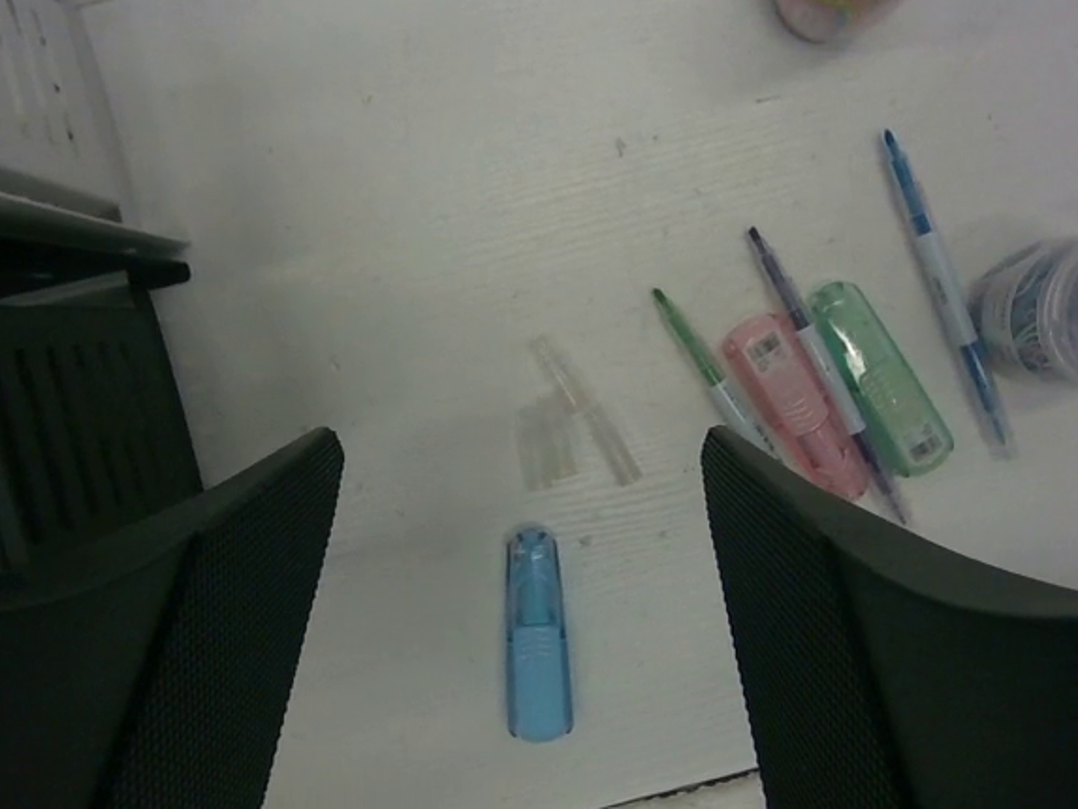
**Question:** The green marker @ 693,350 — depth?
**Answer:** 11.8 inches.

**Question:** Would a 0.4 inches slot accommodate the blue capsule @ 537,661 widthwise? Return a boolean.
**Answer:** False

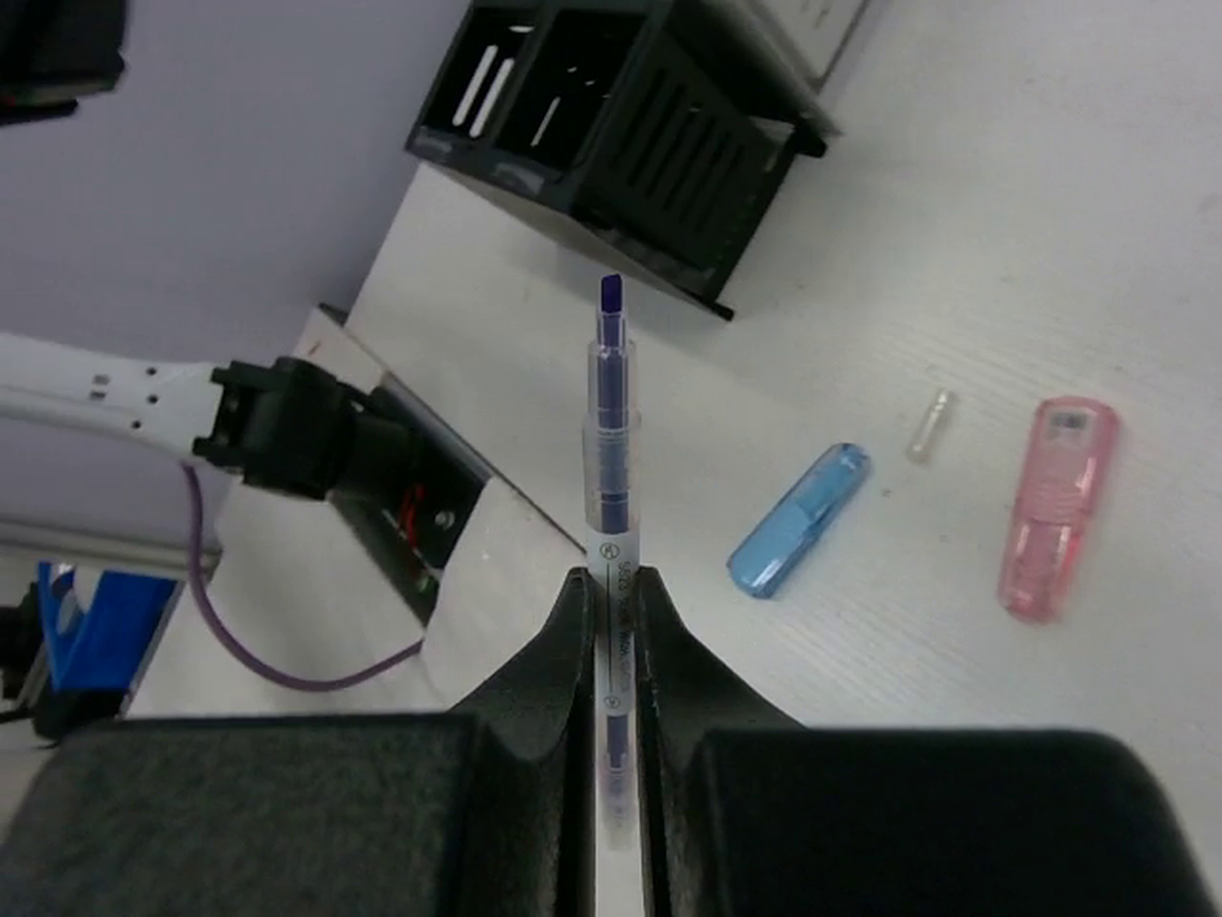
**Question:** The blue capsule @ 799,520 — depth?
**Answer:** 13.6 inches.

